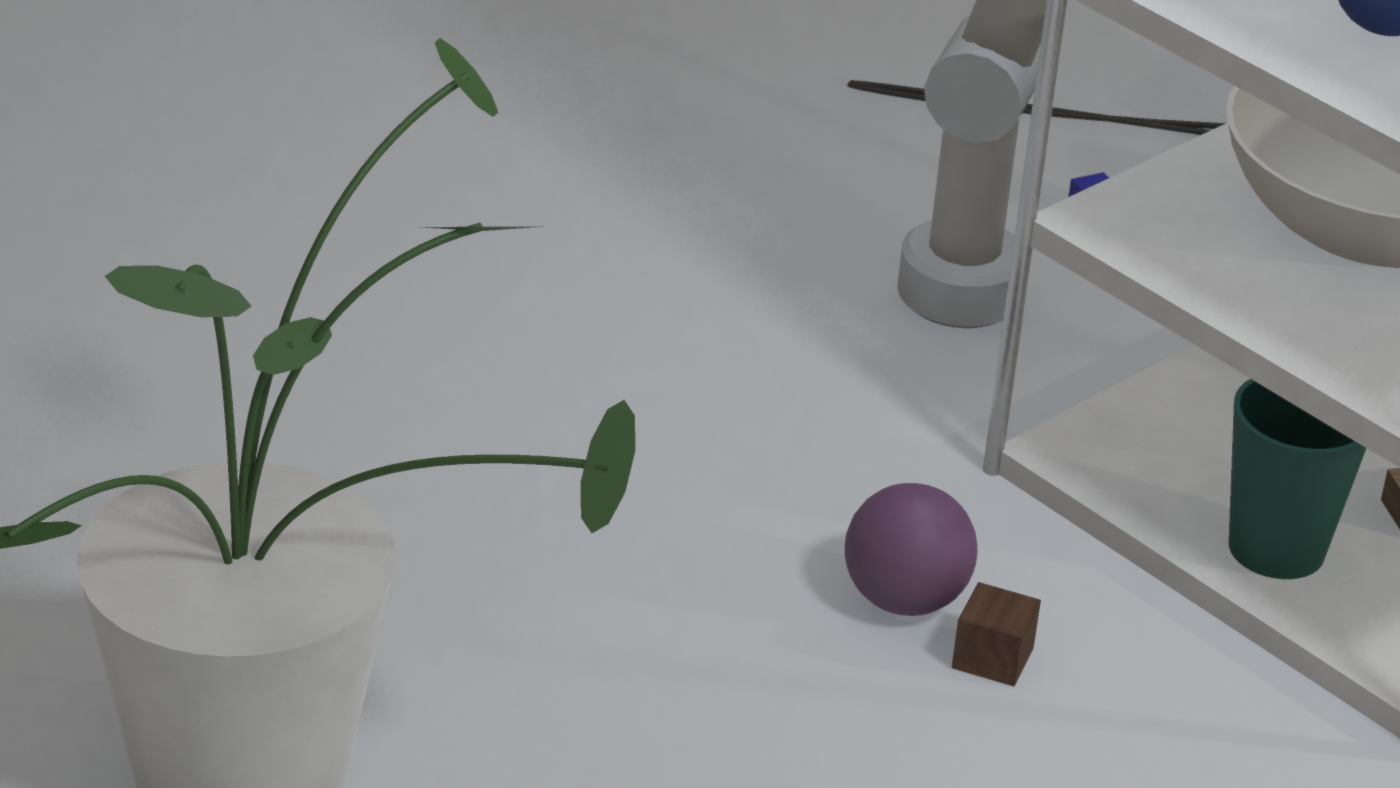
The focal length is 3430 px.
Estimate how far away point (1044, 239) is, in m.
1.741
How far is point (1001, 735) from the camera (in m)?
1.661
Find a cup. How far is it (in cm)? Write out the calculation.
Pixel: (1285, 484)
Endpoints: (1231, 468), (1342, 509)
Apparent size = sqrt((1342 - 1231)**2 + (509 - 468)**2) = 118 px
Physical size ~ 5.9 cm
Depth = focal length * physical size / apparent size = 3430 * 5.9 / 118 = 171.5 cm
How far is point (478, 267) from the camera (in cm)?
196.7
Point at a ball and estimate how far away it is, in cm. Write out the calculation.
Pixel: (911, 549)
Endpoints: (845, 549), (977, 549)
Apparent size = 977 - 845 = 132 px
Physical size ~ 6.5 cm
Depth = focal length * physical size / apparent size = 3430 * 6.5 / 132 = 168.9 cm
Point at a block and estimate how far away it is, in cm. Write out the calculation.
Pixel: (996, 634)
Endpoints: (983, 677), (1008, 590)
Apparent size = sqrt((1008 - 983)**2 + (677 - 590)**2) = 91 px
Physical size ~ 4.5 cm
Depth = focal length * physical size / apparent size = 3430 * 4.5 / 91 = 169.6 cm
